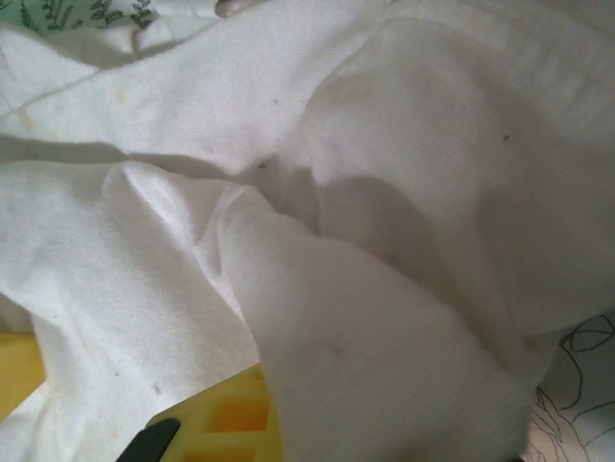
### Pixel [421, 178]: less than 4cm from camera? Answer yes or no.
No.

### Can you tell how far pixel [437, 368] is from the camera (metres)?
0.060m.

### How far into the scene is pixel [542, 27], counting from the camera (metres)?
0.090m.

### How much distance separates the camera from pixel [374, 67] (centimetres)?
10.2cm.

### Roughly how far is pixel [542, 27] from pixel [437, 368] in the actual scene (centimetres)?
8.6cm.

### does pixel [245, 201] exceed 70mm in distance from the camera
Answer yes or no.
Yes.

